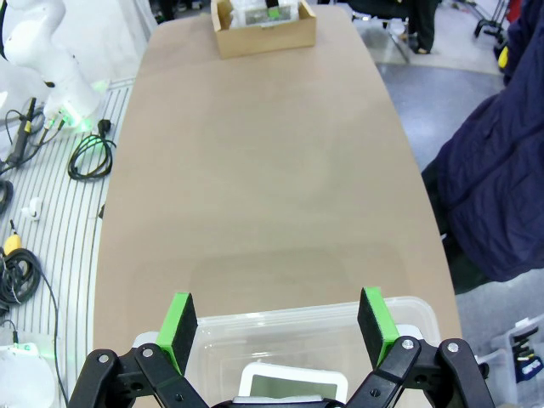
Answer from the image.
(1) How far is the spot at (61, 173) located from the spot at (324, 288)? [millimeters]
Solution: 768mm
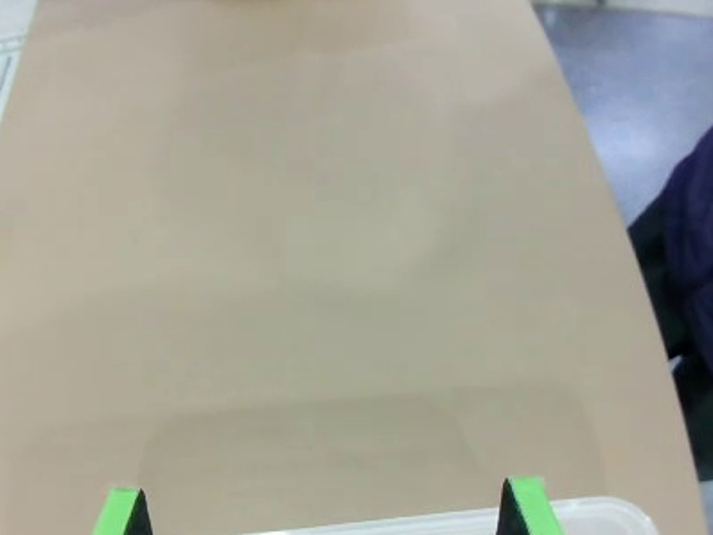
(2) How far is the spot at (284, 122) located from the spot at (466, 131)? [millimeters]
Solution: 171mm
